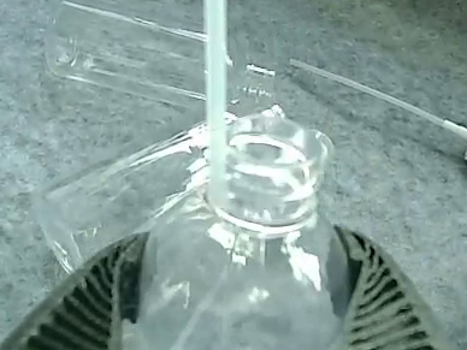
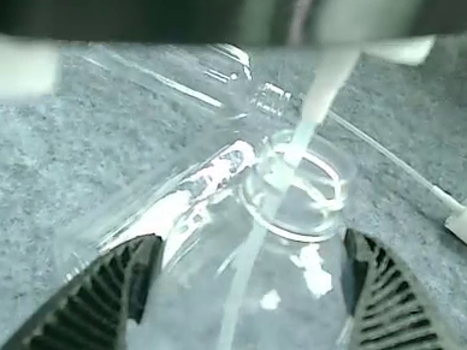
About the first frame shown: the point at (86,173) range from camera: 9.8 in.
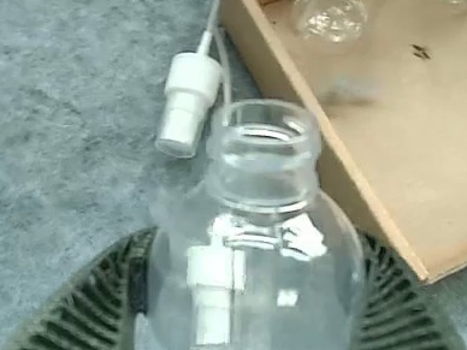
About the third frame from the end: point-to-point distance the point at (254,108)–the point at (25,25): 5.7 in.
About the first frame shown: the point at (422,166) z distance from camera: 10.7 in.
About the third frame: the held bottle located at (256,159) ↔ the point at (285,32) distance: 6.8 in.
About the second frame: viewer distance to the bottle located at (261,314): 8.3 in.
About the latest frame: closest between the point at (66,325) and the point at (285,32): The point at (66,325).
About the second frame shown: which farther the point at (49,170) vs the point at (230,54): The point at (230,54).
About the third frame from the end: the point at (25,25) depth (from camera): 12.4 in.
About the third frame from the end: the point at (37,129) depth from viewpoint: 10.4 in.
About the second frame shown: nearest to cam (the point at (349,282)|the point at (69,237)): The point at (349,282).
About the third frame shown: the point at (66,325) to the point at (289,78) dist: 5.5 in.
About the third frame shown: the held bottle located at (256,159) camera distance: 4.3 in.
